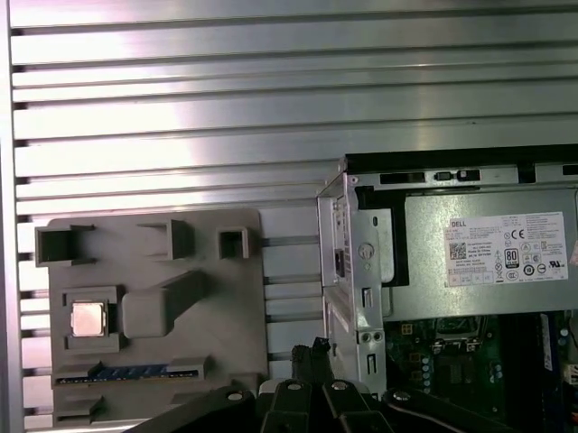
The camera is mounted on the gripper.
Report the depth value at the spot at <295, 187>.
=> ~15.0 in
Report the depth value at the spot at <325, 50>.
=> ~15.2 in
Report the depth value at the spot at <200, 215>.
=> ~14.7 in
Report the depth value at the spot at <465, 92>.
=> ~15.2 in
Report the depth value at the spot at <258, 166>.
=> ~15.0 in
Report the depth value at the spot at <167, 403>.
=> ~14.1 in
